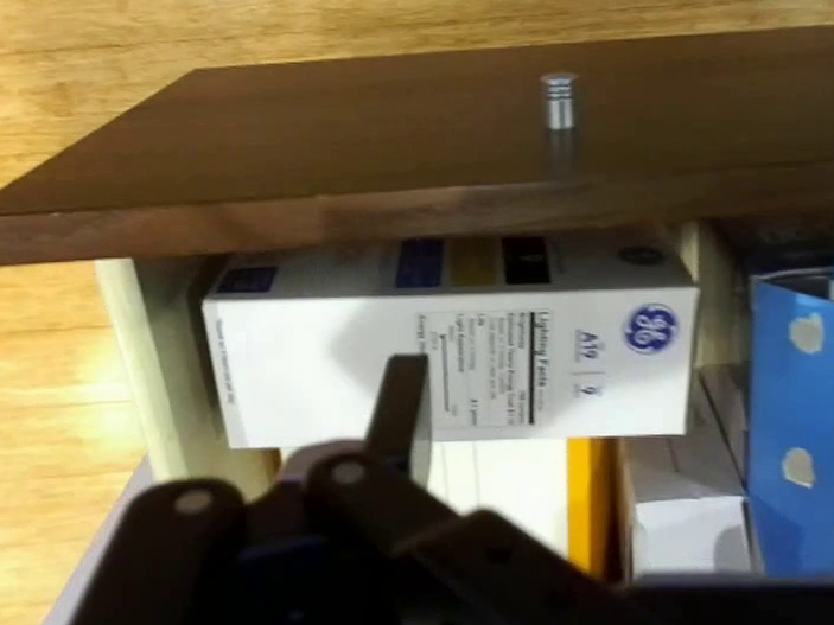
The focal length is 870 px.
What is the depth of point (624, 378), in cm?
32.0
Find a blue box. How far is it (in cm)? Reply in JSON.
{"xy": [827, 265], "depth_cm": 32.8}
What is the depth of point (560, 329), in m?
0.309
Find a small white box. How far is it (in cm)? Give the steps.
Location: (547, 318)
Edge pixels: (209, 346), (693, 329)
Span in the image = sqrt((693 - 209)**2 + (346 - 329)**2) = 484 px
Actual span ~ 17.2 cm
Distance from the camera = focal length * actual span / span in the image = 870 * 17.2 / 484 = 30.9 cm
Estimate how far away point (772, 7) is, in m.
1.146
